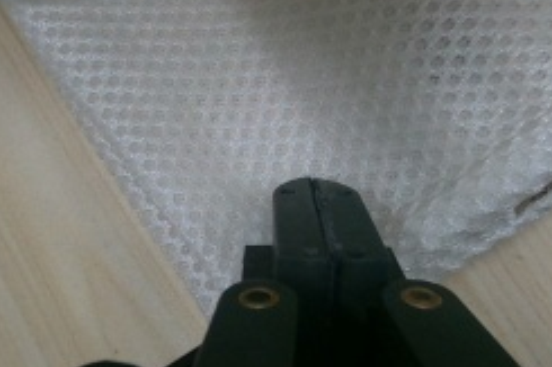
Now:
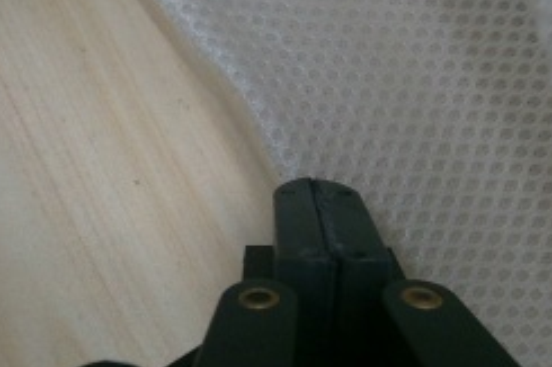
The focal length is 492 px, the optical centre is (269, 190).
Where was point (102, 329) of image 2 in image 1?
[129, 257]
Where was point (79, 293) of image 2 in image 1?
[106, 226]
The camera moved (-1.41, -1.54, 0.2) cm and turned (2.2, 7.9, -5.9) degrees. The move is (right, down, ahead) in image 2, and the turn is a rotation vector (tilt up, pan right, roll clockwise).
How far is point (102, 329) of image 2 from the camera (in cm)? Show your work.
Same point in image 1: (129, 257)
Lens distortion: small
Without the rotation = (129, 257) rotated by (-2.2, -7.9, 5.9) degrees = (44, 261)
Disparity in y = 261 - 329 = -68 px
Pixels from centre = 261 - 190 = 71 px
Depth = (focal length × move down - pixels from centre × move ahead) / disparity = (492 × (-1.54) - 71 × 0.2) / (-68) = (-757.68 - 14.2) / (-68) = -771.88 / (-68) = 11.4 cm
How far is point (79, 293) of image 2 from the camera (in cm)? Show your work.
Same point in image 1: (106, 226)
Lens distortion: small
Without the rotation = (106, 226) rotated by (-2.2, -7.9, 5.9) degrees = (22, 226)
Disparity in y = 226 - 293 = -67 px
Pixels from centre = 226 - 190 = 36 px
Depth = (focal length × move down - pixels from centre × move ahead) / disparity = (492 × (-1.54) - 36 × 0.2) / (-67) = (-757.68 - 7.2) / (-67) = -764.88 / (-67) = 11.4 cm
